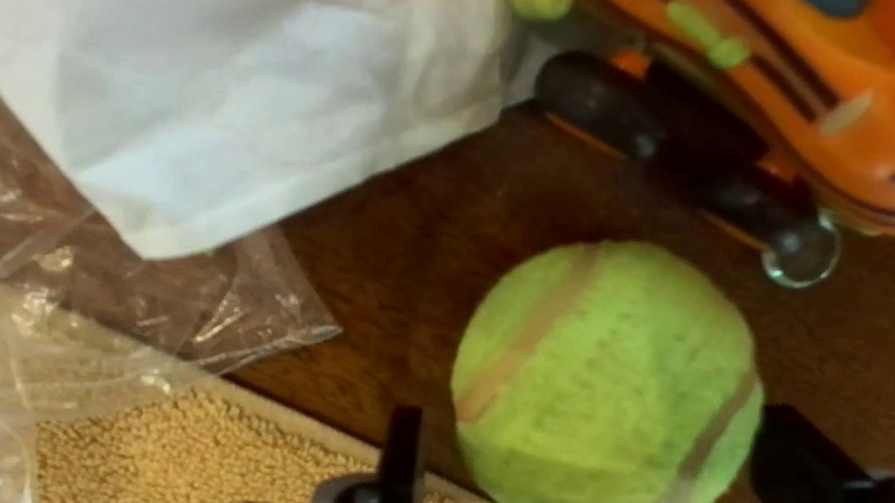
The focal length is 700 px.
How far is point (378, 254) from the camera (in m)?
0.164
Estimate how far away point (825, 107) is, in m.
0.112
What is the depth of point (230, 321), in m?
0.160
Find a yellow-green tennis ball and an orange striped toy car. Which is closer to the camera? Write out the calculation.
Yellow-green tennis ball: pixel (606, 393), depth ≈ 13.7 cm
Orange striped toy car: pixel (889, 117), depth ≈ 10.9 cm
Compare the depths: 10.9 < 13.7
Closer: orange striped toy car
